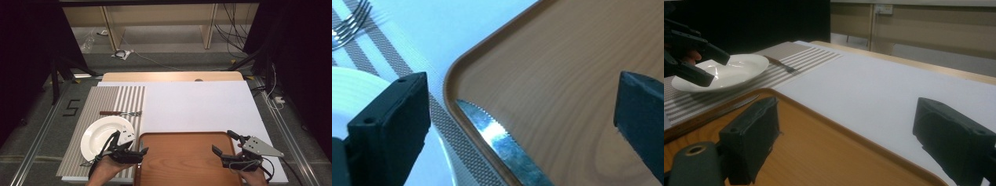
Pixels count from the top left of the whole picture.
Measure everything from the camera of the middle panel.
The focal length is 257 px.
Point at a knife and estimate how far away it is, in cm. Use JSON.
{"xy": [512, 155], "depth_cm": 16.6}
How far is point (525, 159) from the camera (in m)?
0.165
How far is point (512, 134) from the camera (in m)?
0.175
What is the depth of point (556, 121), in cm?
17.8
